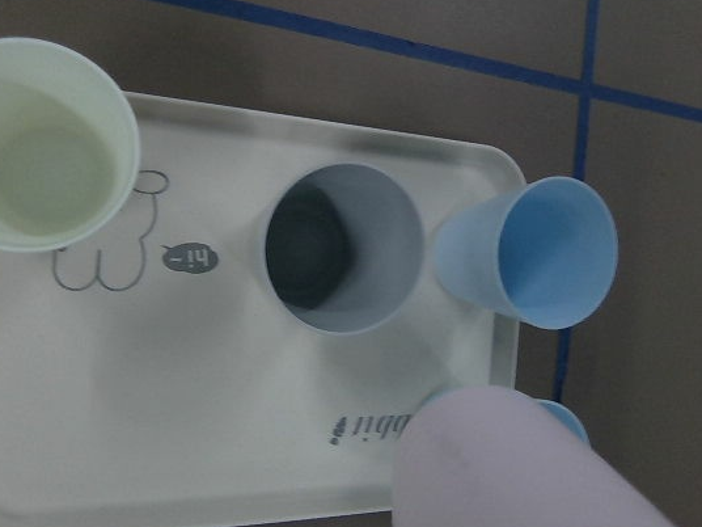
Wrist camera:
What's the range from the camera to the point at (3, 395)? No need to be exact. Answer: 11 in
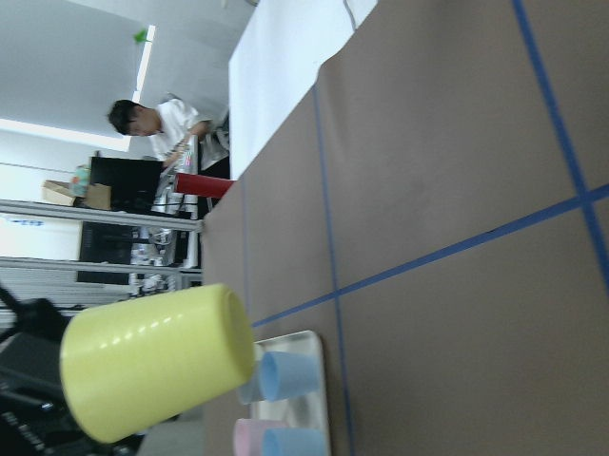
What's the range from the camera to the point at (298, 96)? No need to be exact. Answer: 44 in
